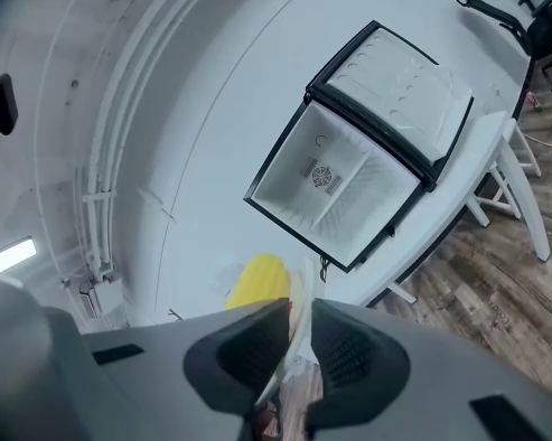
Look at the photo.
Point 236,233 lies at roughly 146.8 cm from the camera.
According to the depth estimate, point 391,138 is 35.5 cm from the camera.
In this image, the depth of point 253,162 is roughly 125.0 cm.
